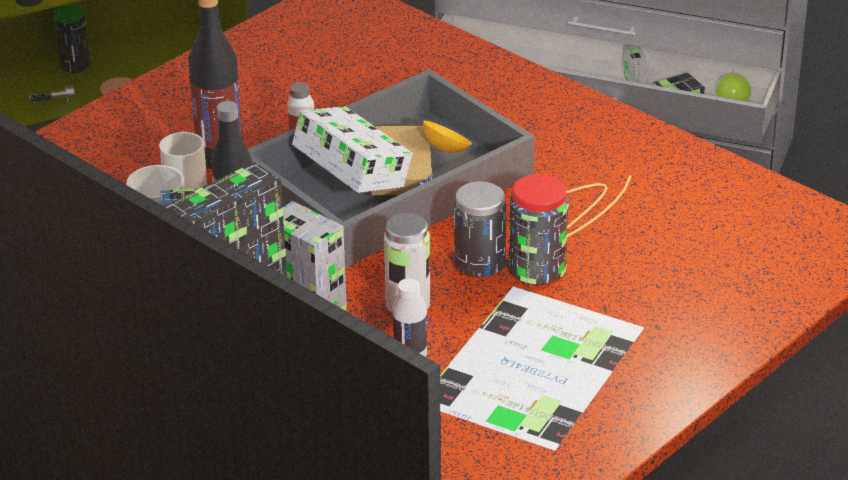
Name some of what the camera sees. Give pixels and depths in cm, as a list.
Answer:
- jar (480, 229): 316.5 cm

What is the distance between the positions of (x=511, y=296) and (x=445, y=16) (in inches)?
64.81

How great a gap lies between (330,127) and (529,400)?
593 mm

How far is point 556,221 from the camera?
314.2 cm

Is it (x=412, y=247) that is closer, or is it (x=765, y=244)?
(x=412, y=247)

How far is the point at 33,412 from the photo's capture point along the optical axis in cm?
310.1

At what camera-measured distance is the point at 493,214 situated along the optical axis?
3161mm

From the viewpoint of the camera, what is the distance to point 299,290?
8.214ft

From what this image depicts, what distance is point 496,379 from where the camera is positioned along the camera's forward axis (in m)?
3.035

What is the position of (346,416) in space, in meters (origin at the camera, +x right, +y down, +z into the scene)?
(-0.090, 0.206, 2.534)

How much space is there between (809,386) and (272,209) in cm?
151.9

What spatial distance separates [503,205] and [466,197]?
56 millimetres

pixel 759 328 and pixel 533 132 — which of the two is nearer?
pixel 759 328

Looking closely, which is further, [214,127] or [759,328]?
[214,127]

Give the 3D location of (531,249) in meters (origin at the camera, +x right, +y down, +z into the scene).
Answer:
(0.157, 0.014, 3.165)

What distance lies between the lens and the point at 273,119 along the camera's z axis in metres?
3.578

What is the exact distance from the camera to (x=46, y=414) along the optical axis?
10.088 ft

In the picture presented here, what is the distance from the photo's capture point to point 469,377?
3039mm
